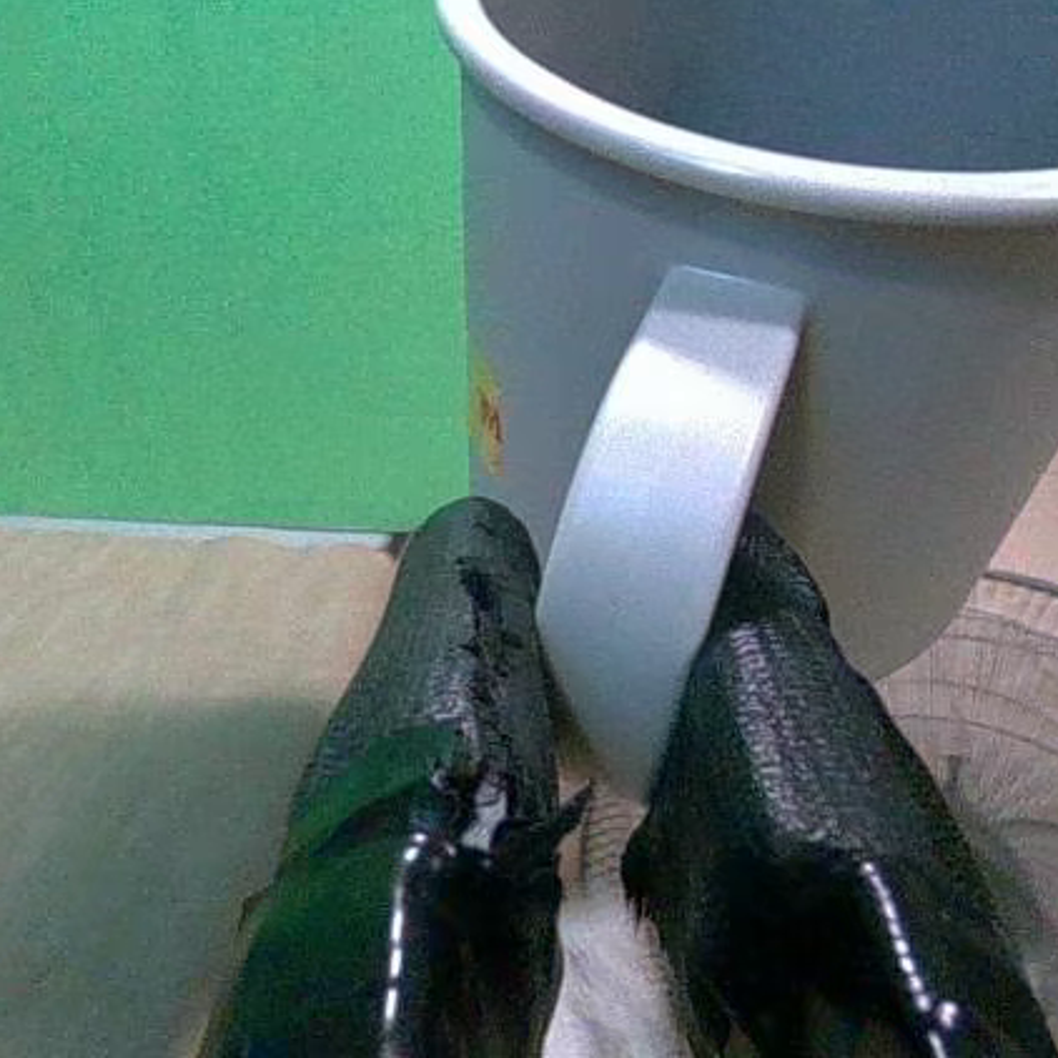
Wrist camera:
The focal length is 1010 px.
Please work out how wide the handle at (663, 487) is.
1.2 cm.
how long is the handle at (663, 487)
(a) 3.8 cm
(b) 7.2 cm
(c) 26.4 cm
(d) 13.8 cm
(a) 3.8 cm
